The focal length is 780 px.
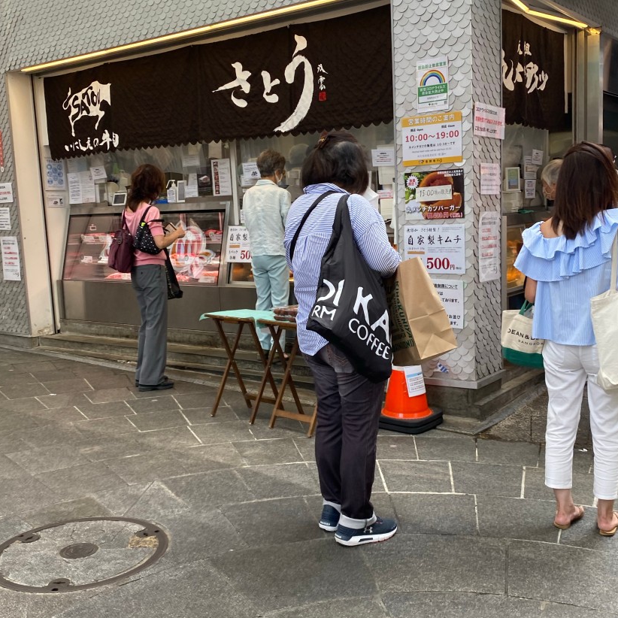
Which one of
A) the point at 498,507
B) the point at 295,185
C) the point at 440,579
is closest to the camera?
the point at 440,579

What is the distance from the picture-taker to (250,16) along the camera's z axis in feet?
22.5

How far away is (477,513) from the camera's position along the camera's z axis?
4.18m

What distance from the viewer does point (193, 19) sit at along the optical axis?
7.25 m

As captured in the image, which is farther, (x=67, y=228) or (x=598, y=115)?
(x=67, y=228)

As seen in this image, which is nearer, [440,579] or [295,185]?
[440,579]

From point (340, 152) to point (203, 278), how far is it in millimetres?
4848

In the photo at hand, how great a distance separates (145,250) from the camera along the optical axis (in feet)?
22.8

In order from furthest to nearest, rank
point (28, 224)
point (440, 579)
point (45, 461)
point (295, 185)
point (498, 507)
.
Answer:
point (28, 224) → point (295, 185) → point (45, 461) → point (498, 507) → point (440, 579)

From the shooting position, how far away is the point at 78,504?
15.1 ft

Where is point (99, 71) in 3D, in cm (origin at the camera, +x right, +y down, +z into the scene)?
(-225, -256, 855)

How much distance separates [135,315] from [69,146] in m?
2.07

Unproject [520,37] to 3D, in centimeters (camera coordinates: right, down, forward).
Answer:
(181, -233, 670)

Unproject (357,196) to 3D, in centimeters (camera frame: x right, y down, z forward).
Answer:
(23, -53, 368)

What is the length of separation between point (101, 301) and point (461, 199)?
501 centimetres

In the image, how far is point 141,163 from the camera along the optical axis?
9073 millimetres

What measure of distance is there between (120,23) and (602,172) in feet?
18.9

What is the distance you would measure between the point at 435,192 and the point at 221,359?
121 inches

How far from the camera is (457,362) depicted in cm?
589

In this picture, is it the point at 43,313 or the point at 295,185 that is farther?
the point at 43,313

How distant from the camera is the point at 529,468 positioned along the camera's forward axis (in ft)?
15.9

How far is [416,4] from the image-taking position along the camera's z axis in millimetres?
5755

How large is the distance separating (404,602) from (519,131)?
5.19 m
